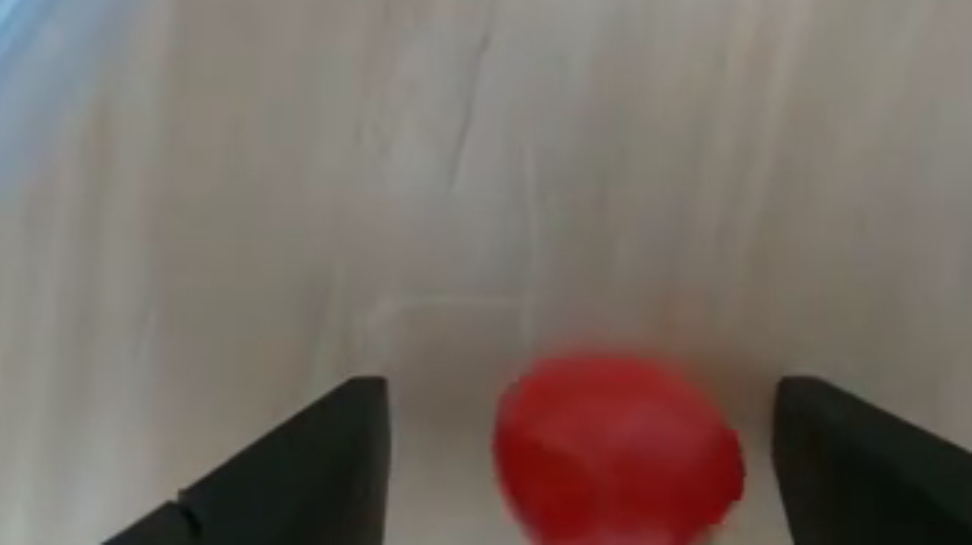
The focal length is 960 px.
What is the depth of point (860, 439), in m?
0.086
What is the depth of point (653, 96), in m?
0.107
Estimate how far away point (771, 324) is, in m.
0.109
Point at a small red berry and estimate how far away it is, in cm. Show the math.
Pixel: (614, 463)
Opposite edges: (531, 539), (688, 382)
Size in the image = sqrt((688 - 531)^2 + (539 - 382)^2) = 222 px
Physical size: about 2.4 cm
Distance = focal length * physical size / size in the image = 960 * 2.4 / 222 = 10.4 cm
